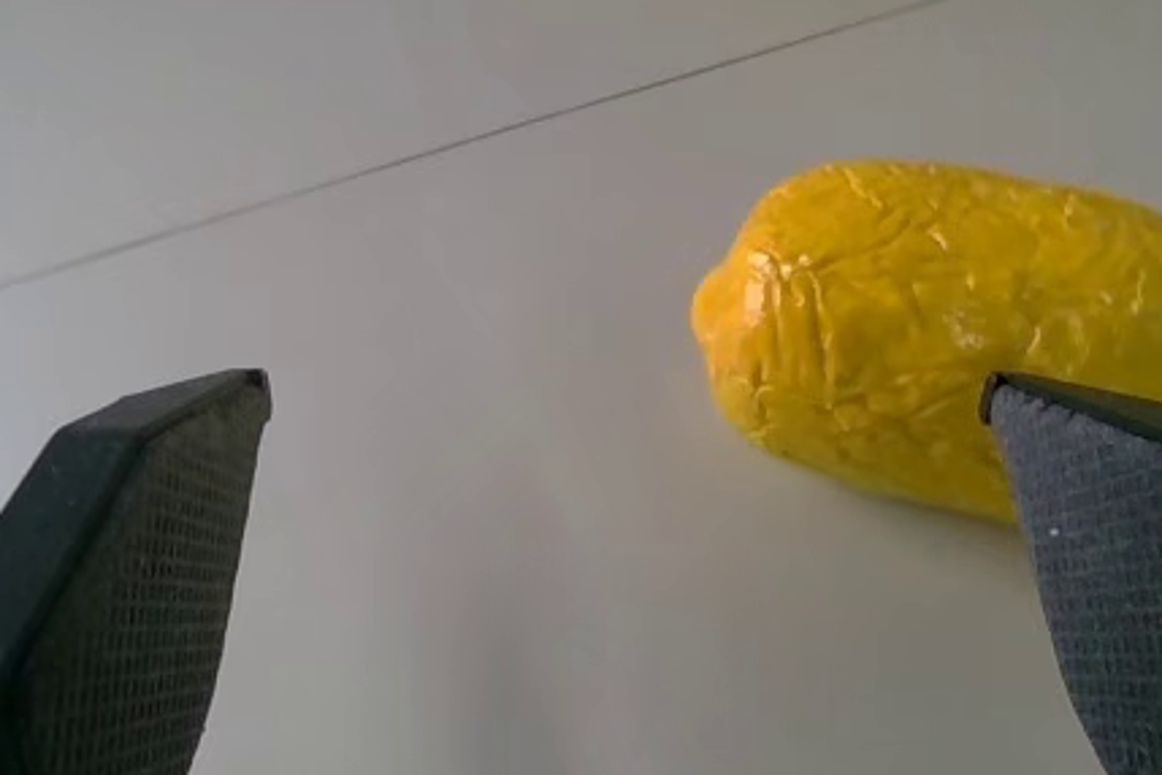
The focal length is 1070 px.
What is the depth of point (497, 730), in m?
0.163
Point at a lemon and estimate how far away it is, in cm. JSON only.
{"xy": [979, 337], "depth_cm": 14.1}
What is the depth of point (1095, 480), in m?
0.084
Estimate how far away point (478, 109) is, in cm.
28.4
